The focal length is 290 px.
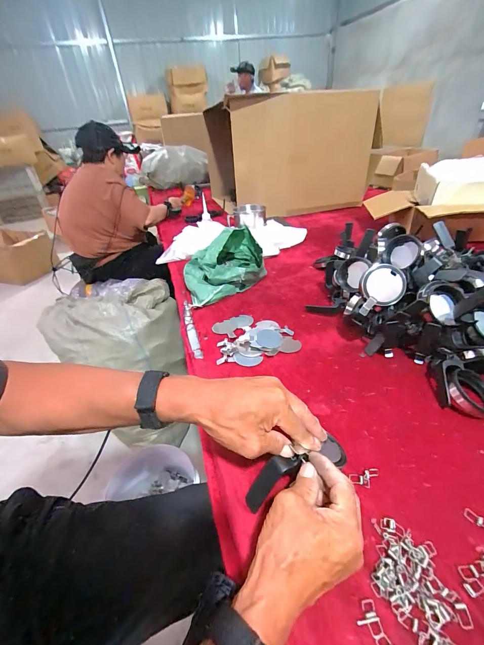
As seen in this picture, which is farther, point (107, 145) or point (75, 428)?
point (107, 145)

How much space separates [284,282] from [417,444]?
0.54m

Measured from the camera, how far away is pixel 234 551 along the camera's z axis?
0.32m

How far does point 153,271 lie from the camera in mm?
1579

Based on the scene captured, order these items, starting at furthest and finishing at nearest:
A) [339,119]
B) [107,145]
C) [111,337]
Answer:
[107,145] → [339,119] → [111,337]

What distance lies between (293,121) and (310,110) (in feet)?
0.40

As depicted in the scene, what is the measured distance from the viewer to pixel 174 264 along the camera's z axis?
3.366 feet

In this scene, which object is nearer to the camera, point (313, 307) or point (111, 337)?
point (313, 307)

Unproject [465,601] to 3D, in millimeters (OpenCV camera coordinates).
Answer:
(205, 256, 263)

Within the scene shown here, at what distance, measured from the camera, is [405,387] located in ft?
1.58

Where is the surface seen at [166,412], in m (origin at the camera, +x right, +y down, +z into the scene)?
(-0.084, 0.100, 0.318)

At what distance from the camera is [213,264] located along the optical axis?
30.10 inches

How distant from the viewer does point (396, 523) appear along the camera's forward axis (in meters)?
0.32

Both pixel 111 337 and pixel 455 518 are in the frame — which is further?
pixel 111 337

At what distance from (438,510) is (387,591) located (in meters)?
0.11

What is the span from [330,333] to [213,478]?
370 mm

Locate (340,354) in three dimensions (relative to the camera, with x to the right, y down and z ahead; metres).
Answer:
(0.193, 0.063, 0.559)

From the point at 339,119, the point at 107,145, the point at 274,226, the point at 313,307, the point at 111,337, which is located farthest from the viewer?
the point at 107,145

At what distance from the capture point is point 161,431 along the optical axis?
113.7 centimetres

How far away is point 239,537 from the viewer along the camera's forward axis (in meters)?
0.33

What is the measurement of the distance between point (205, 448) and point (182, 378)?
0.17 m

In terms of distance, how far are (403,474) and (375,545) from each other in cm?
9.7

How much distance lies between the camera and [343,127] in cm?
136.1
